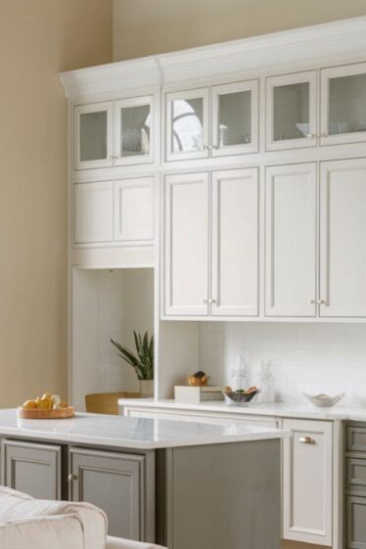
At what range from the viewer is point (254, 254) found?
7.40m

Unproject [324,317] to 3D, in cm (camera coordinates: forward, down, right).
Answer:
(704, 24, 79)

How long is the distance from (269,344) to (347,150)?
1506mm

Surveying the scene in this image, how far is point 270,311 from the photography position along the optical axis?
731 cm

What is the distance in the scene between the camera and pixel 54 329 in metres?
8.56

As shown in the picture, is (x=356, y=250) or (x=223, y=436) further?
(x=356, y=250)

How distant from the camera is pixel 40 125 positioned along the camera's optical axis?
852cm

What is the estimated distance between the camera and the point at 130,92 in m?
8.21

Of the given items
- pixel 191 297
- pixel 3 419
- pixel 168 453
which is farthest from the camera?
pixel 191 297

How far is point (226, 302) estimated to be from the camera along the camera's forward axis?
756 centimetres

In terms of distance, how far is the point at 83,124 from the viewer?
861 centimetres

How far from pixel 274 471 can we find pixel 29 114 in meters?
3.57

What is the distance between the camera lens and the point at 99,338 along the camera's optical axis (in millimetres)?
8788

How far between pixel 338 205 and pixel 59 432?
212cm

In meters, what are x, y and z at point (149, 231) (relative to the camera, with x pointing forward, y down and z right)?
(8.04, -0.27, -0.22)

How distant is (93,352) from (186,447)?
331 centimetres

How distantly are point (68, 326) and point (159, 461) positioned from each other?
3.31 metres

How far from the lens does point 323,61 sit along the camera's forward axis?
709 cm

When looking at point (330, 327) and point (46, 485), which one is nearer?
point (46, 485)

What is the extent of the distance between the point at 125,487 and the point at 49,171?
355cm

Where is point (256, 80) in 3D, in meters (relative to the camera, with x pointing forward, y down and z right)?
(7.43, -1.13, 0.43)

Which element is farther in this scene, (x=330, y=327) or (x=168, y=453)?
(x=330, y=327)

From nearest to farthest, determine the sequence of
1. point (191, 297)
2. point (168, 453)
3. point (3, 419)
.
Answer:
point (168, 453), point (3, 419), point (191, 297)
